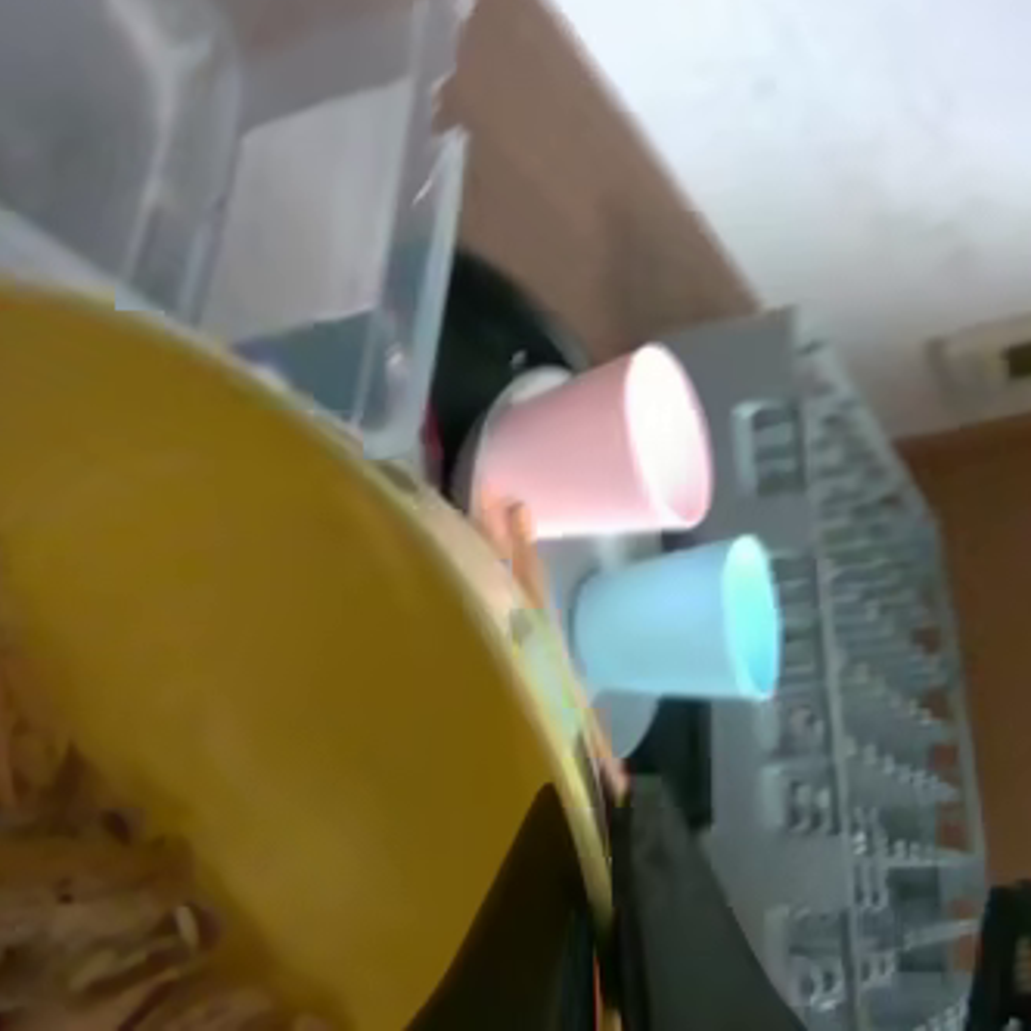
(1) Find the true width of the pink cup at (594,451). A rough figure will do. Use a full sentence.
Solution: The real-world width of the pink cup at (594,451) is close to 7 cm.
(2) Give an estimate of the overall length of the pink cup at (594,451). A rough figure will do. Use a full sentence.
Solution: The longest side of the pink cup at (594,451) is approximately 10 cm.
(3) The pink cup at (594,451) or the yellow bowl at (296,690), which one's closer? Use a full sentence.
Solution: Of the yellow bowl at (296,690) and the pink cup at (594,451), the camera is closer to the yellow bowl.
